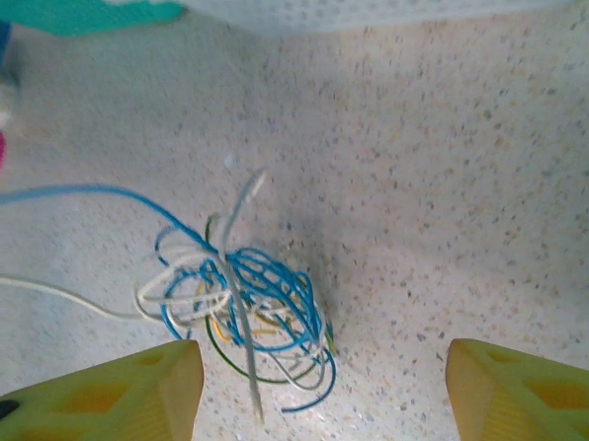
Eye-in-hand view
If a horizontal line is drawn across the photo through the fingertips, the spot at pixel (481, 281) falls above it.
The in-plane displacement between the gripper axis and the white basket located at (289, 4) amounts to 1.7 centimetres to the left and 8.3 centimetres up.
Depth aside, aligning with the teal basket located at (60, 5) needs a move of 20.7 centimetres to the left and 8.8 centimetres up.
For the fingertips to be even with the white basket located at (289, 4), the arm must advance 15.6 centimetres.
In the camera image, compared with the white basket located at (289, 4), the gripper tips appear lower.
